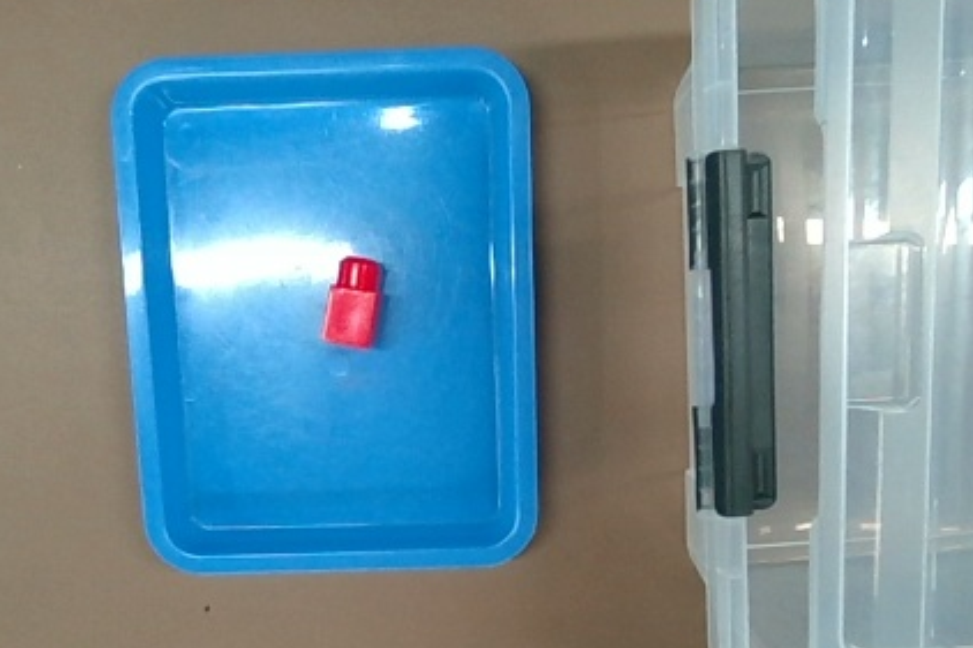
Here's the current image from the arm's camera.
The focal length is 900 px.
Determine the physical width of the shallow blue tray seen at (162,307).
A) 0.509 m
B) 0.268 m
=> B) 0.268 m
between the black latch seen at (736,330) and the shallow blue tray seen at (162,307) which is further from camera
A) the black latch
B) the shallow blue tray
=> B) the shallow blue tray
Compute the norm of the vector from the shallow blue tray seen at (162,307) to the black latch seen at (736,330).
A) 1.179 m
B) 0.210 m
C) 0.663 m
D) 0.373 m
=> D) 0.373 m
